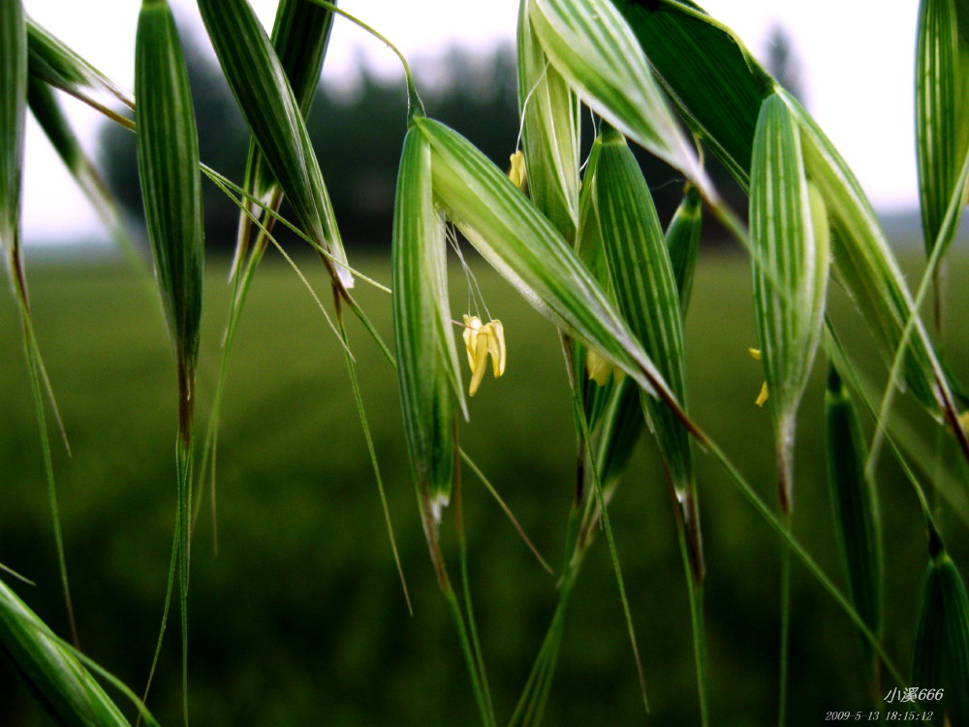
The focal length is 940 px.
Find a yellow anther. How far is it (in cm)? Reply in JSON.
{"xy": [483, 348], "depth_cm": 5.8}
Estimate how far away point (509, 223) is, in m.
0.05
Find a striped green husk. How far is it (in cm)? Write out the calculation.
Location: (785, 269)
Edges: (776, 95), (788, 508)
Size in pixels = √((788 - 776)² + (508 - 95)²) = 413 px
Actual size ≈ 2.0 cm
Distance from the camera = focal length × actual size / size in pixels = 940 × 2.0 / 413 = 4.6 cm
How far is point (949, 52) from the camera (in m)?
0.06
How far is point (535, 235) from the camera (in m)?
0.05
